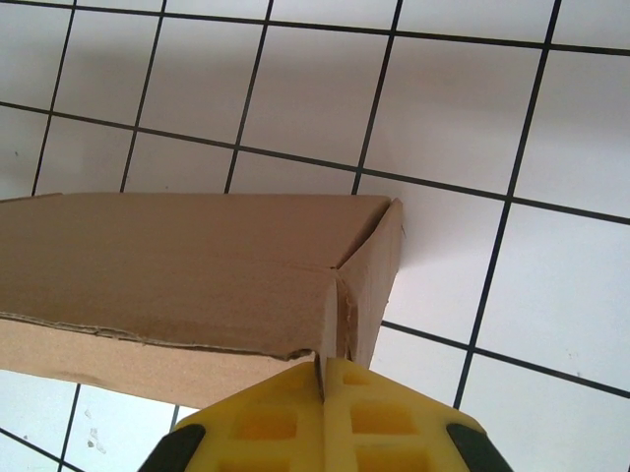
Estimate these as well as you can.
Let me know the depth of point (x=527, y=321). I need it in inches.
around 9.6 inches

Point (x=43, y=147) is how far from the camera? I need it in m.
around 0.361 metres

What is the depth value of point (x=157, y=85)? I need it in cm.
around 32.8 centimetres

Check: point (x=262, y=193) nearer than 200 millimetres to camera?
no

